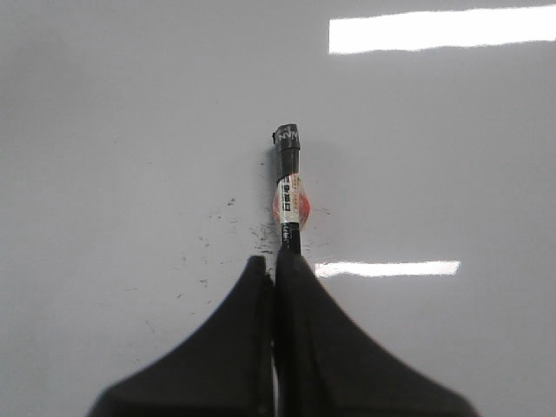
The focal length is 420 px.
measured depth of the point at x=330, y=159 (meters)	0.355
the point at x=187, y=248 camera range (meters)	0.340
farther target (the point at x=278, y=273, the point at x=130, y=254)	point at x=130, y=254
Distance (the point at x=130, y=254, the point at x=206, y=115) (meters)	0.131
